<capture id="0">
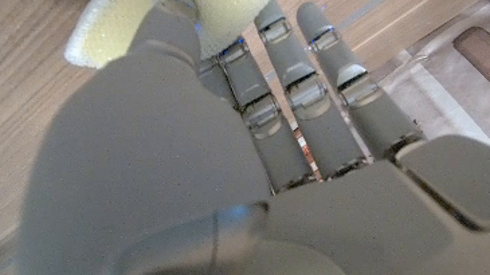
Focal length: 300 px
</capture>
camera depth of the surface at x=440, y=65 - 50.3 centimeters
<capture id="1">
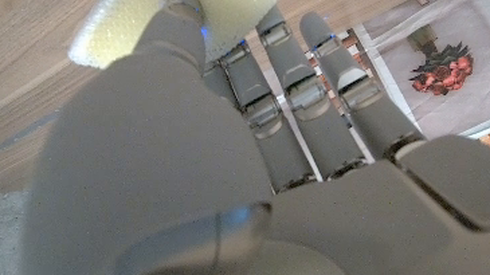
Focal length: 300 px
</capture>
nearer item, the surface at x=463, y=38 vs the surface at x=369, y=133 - the surface at x=369, y=133
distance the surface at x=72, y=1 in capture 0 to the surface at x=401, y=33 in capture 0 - 46.1 centimeters
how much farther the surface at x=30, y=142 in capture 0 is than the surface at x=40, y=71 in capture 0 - 6.1 centimeters
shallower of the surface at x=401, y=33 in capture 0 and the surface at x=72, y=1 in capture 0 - the surface at x=72, y=1 in capture 0
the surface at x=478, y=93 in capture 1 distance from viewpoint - 45.4 centimeters
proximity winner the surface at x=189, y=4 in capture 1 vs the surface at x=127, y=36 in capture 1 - the surface at x=189, y=4 in capture 1
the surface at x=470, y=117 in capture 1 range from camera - 45.8 centimeters
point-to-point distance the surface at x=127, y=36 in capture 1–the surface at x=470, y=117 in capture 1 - 52.6 centimeters
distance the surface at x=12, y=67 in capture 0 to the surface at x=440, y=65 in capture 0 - 58.8 centimeters
